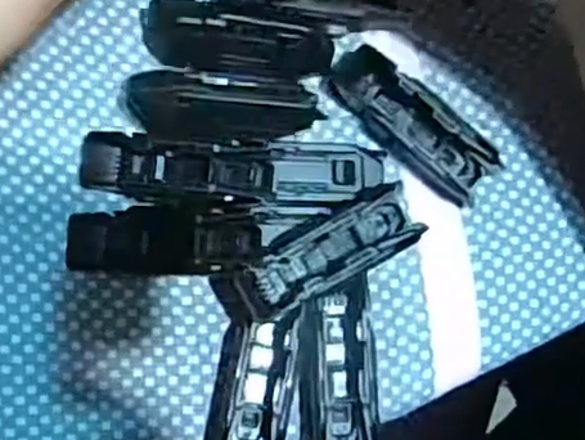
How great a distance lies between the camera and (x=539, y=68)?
0.31m

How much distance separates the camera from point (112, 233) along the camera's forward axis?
0.865ft

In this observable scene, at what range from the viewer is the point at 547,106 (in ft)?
1.01

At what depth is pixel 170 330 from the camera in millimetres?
269

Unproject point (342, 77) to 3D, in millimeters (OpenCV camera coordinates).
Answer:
(18, -51, 293)

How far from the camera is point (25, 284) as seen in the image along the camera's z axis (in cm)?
26.0

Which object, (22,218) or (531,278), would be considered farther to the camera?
(531,278)

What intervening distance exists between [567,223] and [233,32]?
0.468ft

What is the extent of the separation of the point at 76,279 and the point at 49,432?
52mm

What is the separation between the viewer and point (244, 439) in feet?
0.87

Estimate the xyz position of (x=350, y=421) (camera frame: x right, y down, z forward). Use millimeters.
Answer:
(20, 70, 276)

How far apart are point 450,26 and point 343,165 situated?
0.07 m

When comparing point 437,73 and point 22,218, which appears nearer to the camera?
point 22,218

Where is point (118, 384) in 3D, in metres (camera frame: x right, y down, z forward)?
(-0.059, 0.055, 0.263)

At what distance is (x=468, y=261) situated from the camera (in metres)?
0.30

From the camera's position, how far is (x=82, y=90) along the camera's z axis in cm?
27.2

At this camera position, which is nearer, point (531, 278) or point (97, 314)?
point (97, 314)

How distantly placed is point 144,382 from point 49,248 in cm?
5.6

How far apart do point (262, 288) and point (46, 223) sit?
0.08 metres

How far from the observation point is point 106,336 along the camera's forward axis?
10.37 inches

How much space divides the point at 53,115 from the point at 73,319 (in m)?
0.07
